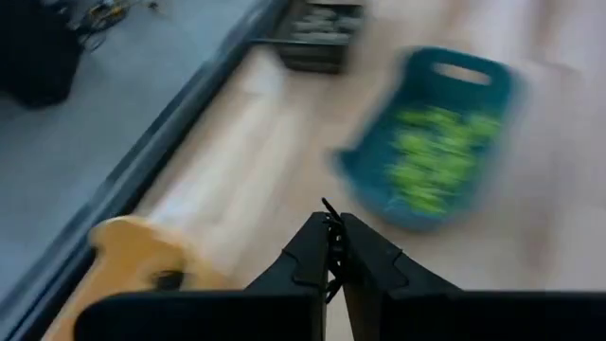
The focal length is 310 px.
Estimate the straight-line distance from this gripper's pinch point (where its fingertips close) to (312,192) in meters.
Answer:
0.18

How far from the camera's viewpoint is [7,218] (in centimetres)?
152.1

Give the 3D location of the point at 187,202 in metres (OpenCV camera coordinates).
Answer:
(-0.118, 0.029, 0.308)

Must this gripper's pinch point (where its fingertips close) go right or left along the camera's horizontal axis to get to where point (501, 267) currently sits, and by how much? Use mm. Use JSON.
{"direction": "right", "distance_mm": 133}

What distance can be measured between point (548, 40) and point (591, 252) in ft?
0.75

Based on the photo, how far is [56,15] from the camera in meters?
2.02

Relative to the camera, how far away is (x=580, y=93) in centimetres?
28.2

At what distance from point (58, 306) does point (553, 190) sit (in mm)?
432

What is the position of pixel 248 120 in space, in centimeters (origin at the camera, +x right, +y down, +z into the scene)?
(-6.5, -5.9, 34.7)

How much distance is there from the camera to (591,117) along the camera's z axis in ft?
0.88

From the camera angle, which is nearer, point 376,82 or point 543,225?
point 543,225

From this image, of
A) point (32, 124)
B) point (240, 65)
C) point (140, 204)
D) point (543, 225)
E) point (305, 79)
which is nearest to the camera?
point (543, 225)

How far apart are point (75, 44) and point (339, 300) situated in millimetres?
2710

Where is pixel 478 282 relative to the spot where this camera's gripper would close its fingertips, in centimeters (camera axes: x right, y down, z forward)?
(11.5, 6.0, 11.1)

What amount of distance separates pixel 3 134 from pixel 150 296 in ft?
8.66

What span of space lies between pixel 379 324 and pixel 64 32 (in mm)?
2773

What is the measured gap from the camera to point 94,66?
6.770ft

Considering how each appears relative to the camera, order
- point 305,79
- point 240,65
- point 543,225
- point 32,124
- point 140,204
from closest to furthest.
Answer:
point 543,225 → point 140,204 → point 305,79 → point 240,65 → point 32,124

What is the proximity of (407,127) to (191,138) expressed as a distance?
235mm

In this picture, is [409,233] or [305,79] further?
[305,79]

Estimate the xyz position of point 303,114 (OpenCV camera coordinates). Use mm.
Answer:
(-2, -65, 337)

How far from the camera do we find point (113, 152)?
1609 millimetres

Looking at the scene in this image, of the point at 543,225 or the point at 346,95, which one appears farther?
the point at 346,95

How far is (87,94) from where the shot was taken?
6.302 ft

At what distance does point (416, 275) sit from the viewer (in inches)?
2.52

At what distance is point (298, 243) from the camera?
0.259 ft

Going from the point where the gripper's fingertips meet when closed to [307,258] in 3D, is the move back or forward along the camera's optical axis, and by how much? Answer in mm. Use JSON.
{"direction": "back", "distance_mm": 38}
